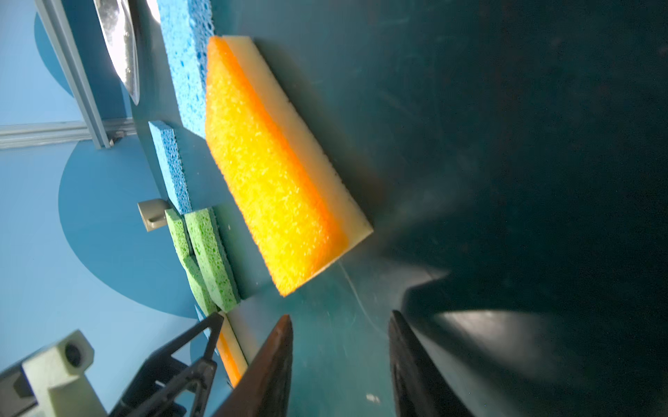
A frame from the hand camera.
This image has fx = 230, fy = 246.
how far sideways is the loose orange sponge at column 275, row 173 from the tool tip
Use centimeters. Left: 2.5 centimeters
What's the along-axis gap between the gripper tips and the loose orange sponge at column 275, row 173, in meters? 0.032 meters
